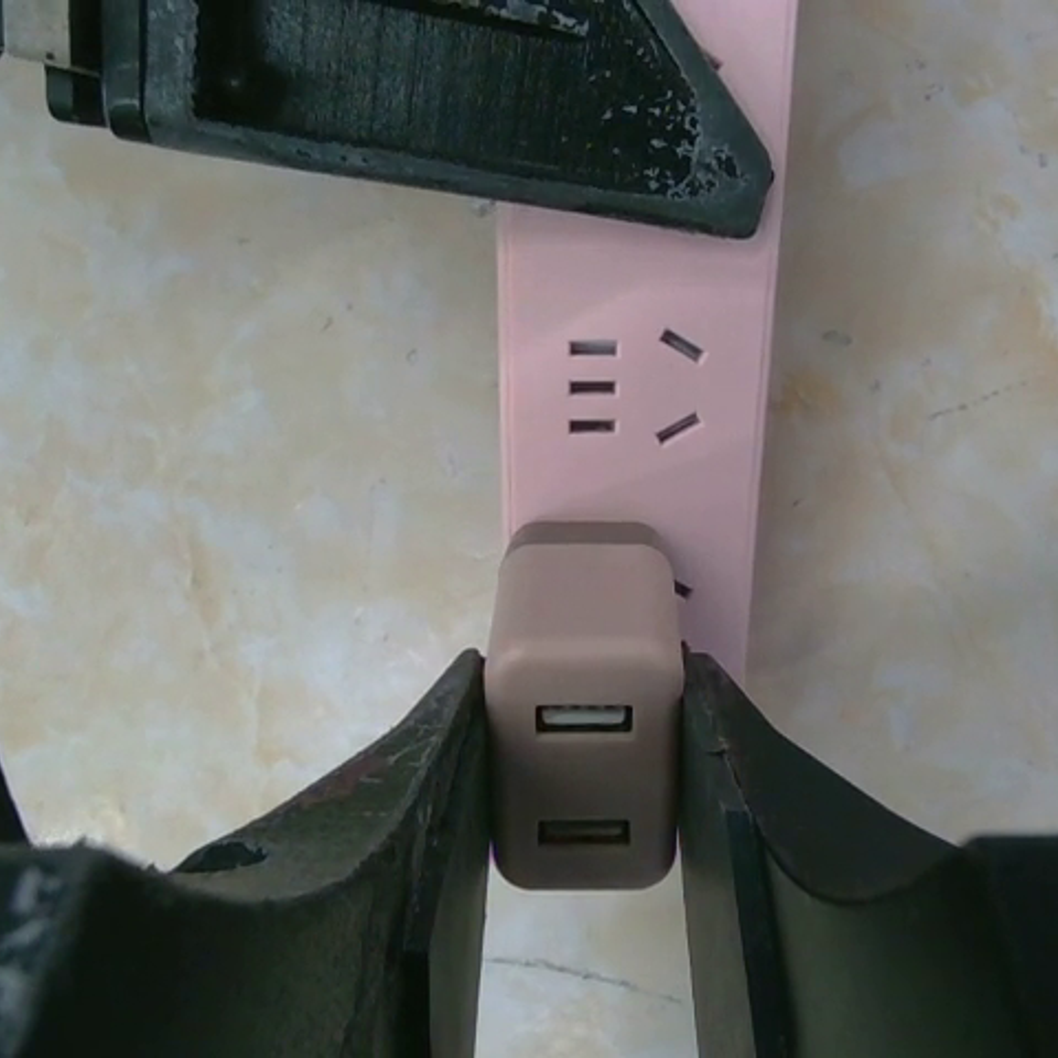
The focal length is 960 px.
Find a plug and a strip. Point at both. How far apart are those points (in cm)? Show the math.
Plug: pixel (583, 706), depth ≈ 12.3 cm
Strip: pixel (640, 422), depth ≈ 15.1 cm
Offset in the image plane ≈ 4.1 cm
Depth offset = 15.1 - 12.3 = 2.8 cm
Distance = sqrt(offset in the image plane^2 + depth offset^2) = sqrt(4.1^2 + 2.8^2) = 5.0 cm
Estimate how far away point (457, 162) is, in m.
0.128
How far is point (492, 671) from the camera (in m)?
0.122
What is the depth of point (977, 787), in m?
0.195
